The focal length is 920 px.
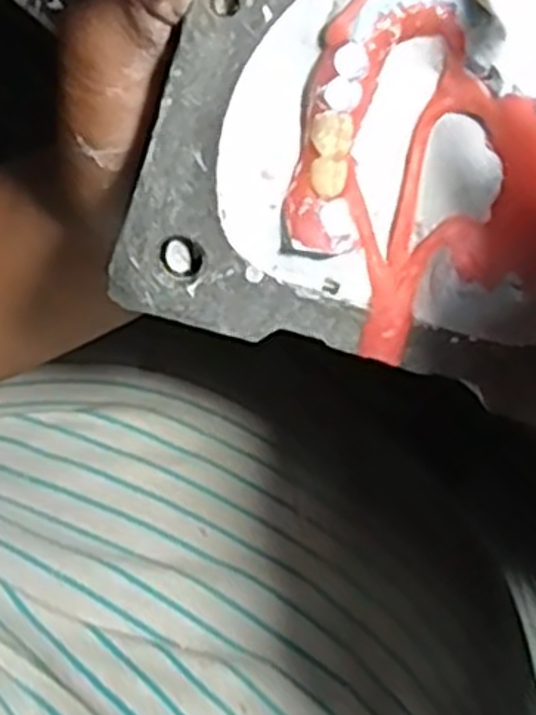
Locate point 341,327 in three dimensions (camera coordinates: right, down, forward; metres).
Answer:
(0.017, -0.008, 0.215)

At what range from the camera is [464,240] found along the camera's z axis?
208 mm

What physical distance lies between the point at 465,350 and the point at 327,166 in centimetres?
5.4

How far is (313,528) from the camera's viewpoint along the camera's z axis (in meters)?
0.312

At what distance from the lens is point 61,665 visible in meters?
0.279

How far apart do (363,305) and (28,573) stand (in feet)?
0.460

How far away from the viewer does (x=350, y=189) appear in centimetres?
21.0

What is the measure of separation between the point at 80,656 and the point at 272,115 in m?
0.162

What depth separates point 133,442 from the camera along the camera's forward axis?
319 mm

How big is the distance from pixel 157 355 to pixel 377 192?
15.1 cm

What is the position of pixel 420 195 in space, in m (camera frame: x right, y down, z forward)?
(0.036, -0.038, 0.211)

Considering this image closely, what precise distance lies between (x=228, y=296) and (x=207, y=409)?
119 mm

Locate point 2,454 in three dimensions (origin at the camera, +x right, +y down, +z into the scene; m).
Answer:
(-0.089, 0.030, 0.325)

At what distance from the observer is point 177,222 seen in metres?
0.208

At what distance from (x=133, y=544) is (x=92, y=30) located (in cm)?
16.5

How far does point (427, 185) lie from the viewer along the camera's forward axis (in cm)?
21.1

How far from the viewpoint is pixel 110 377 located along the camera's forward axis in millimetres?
334

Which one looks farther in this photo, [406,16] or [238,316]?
[238,316]

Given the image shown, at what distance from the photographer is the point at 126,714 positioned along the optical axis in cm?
27.5
